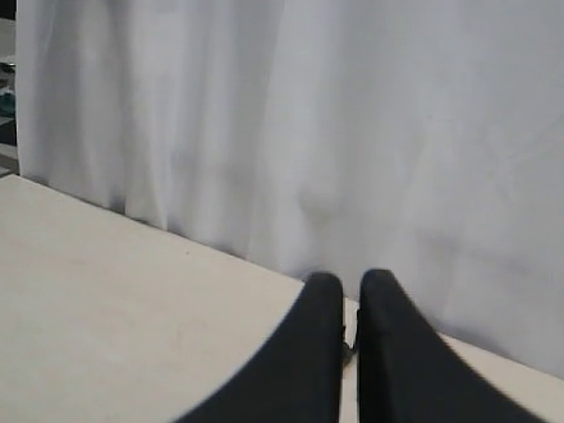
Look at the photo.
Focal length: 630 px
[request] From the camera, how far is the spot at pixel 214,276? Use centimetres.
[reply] 80 centimetres
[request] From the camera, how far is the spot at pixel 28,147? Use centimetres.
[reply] 99 centimetres
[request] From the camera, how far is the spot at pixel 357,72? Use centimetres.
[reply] 66 centimetres
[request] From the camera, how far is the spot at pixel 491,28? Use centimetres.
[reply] 58 centimetres
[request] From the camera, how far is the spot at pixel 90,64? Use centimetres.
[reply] 85 centimetres
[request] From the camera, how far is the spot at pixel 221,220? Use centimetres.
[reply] 84 centimetres
